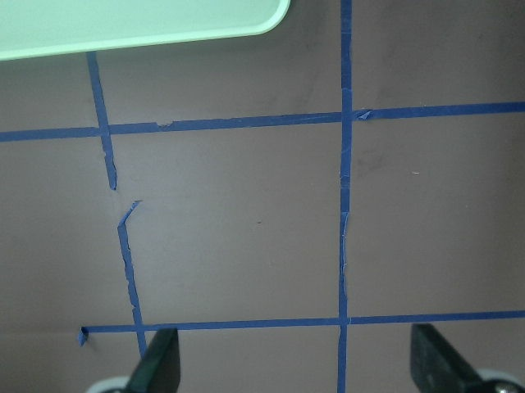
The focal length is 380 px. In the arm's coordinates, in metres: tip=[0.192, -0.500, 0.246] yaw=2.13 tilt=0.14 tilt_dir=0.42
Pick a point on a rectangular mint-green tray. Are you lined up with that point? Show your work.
Rectangular mint-green tray: at (37, 28)
Spot straight below the gripper: (281, 194)
Offset right in the image ≈ -0.226 m
Offset up in the image ≈ 0.169 m
Image right, in the arm's axes = (cos(yaw), sin(yaw)) = (cos(2.13), sin(2.13)) = (-0.531, 0.848)
Image up, in the arm's axes = (-sin(yaw), cos(yaw)) = (-0.848, -0.531)
Move = offset right · image right + offset up · image up = -0.226 · (-0.531, 0.848) + 0.169 · (-0.848, -0.531) = (-0.023, -0.281) m
Goal = tip + move = (0.192, -0.500) + (-0.023, -0.281) = (0.169, -0.781) m
Distance to move = √((-0.023)² + (-0.281)²) = 0.282 m
Lined up (within 0.02 m)? 0.282 ≥ 0.02, so no
